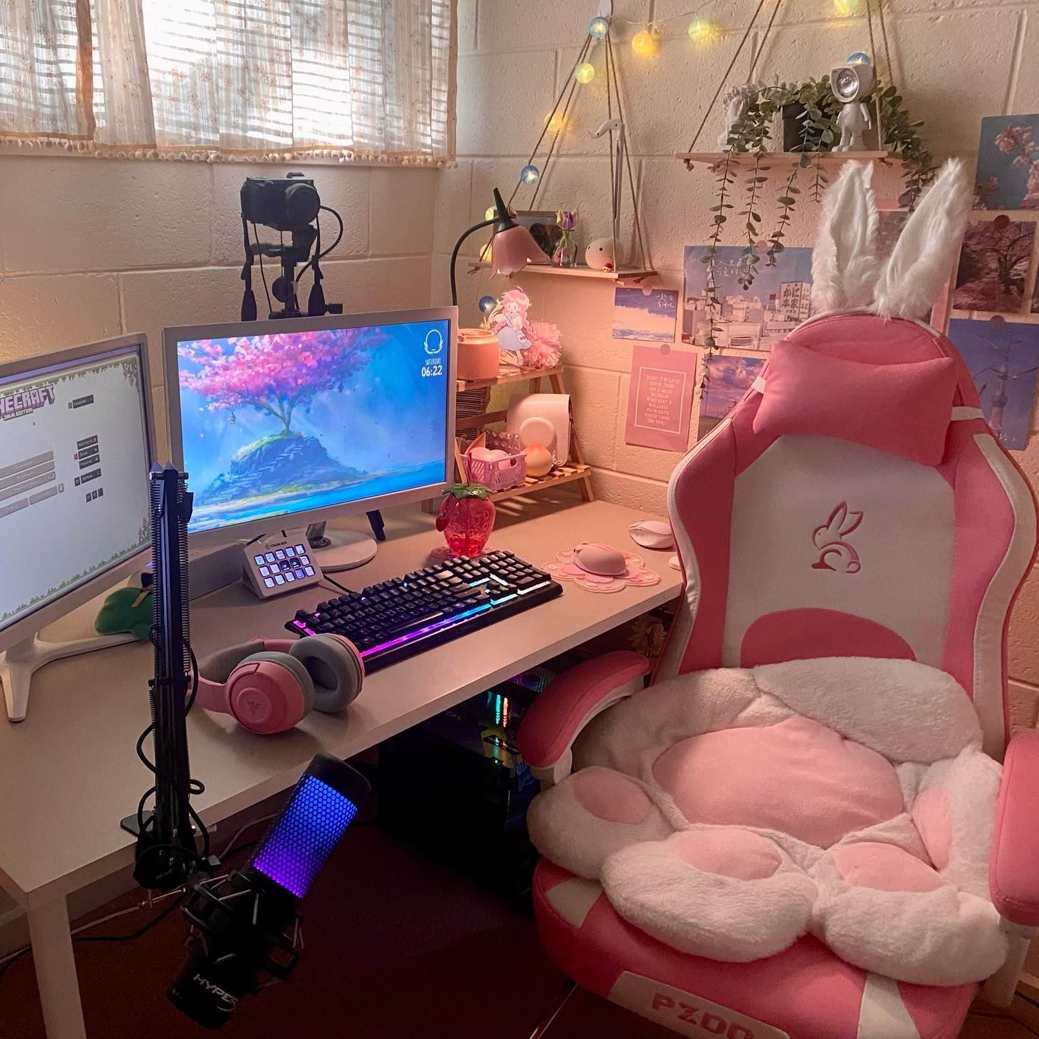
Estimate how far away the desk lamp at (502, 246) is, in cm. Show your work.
Endpoints: (451, 301), (550, 257)
Real size ≈ 20.4 cm
Apparent size = √((550 − 451)² + (301 − 257)²) = 108 px
Focal length ≈ 980 px
Distance = focal length × real size ÷ apparent size = 980 × 20.4 ÷ 108 = 185.1 cm
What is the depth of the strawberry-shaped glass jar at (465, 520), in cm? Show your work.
Endpoints: (466, 483), (466, 557)
Real size ≈ 13.1 cm
Apparent size = 557 − 483 = 74 px
Distance = focal length × real size ÷ apparent size = 980 × 13.1 ÷ 74 = 173.5 cm
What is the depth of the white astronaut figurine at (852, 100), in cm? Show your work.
Endpoints: (852, 53), (852, 151)
Real size ≈ 15.7 cm
Apparent size = 151 − 53 = 98 px
Distance = focal length × real size ÷ apparent size = 980 × 15.7 ÷ 98 = 157.0 cm
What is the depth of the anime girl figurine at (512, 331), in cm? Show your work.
Endpoints: (513, 287), (520, 366)
Real size ≈ 16.3 cm
Apparent size = √((520 − 513)² + (366 − 287)²) = 79 px
Distance = focal length × real size ÷ apparent size = 980 × 16.3 ÷ 79 = 202.2 cm
